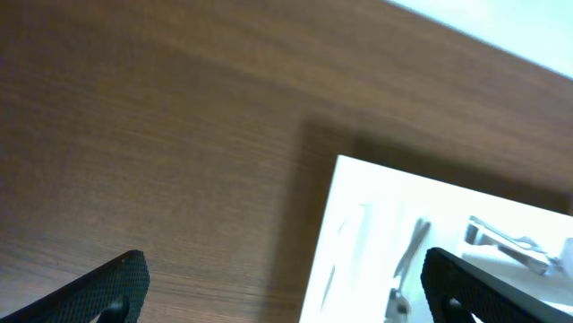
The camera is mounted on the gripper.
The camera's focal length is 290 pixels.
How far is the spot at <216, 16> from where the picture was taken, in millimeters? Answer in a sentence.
The z-distance from the camera to the spot at <216, 16> is 333 mm.
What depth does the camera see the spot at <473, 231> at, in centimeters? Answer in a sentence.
The spot at <473, 231> is at a depth of 39.8 cm.
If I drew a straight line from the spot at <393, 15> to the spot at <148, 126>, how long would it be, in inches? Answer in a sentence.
The distance from the spot at <393, 15> to the spot at <148, 126> is 13.2 in.
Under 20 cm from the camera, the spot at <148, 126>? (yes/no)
no
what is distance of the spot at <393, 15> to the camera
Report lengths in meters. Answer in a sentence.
The distance between the lens and the spot at <393, 15> is 0.380 m.
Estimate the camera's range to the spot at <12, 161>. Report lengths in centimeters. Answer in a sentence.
The spot at <12, 161> lies at roughly 29.2 cm from the camera.
